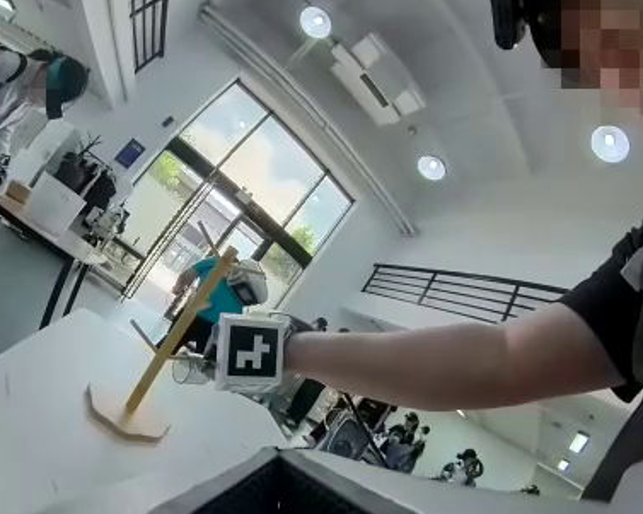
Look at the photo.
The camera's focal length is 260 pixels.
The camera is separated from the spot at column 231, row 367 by 0.22m.
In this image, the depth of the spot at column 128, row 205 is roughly 3.56m.
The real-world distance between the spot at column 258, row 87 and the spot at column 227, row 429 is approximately 5.32m.
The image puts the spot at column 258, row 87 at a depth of 4.40m.
